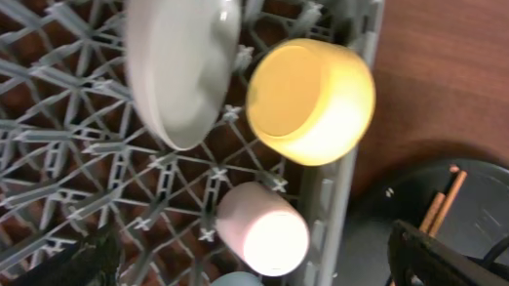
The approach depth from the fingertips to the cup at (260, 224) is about 4.9 inches.
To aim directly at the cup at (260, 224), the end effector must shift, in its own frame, down.
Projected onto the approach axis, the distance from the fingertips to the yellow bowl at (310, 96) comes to 6.6 inches.
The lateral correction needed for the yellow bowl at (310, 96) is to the right.
